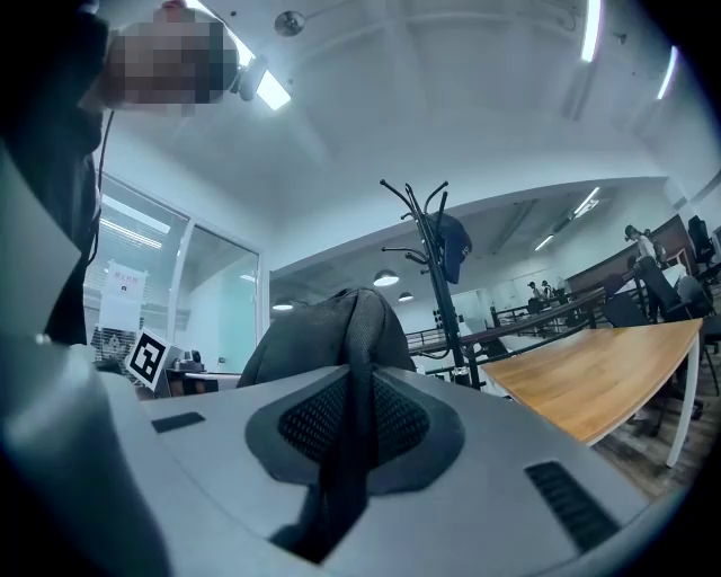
(1) What depth does the camera see the blue garment at (451, 249) at?
Solution: ~1.6 feet
(2) Report the depth value at the point at (389, 160).
Solution: ~6.3 feet
(3) When you look at this photo, can you tell me which of the two, the point at (382, 157) or the point at (225, 248), is positioned farther away from the camera that took it?
Solution: The point at (382, 157)
(4) How far does the camera sit from the point at (512, 264)?
Solution: ~14.8 feet
(5) Length of the straight line joining the point at (316, 131) and the point at (379, 187)?
Solution: ~3.7 feet
